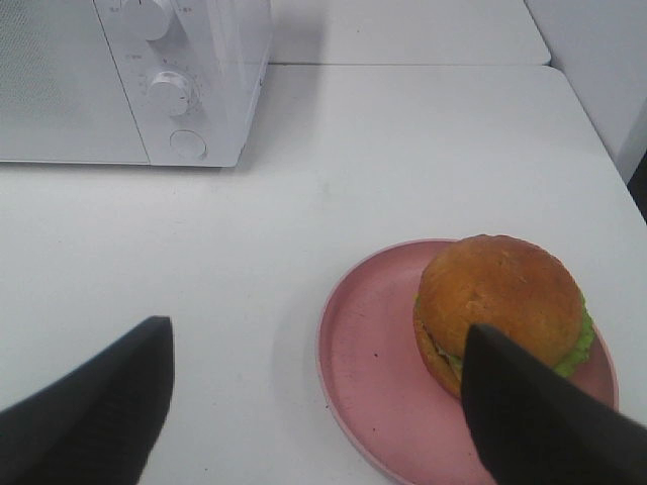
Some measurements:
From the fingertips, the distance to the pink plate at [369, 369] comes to 27 cm.
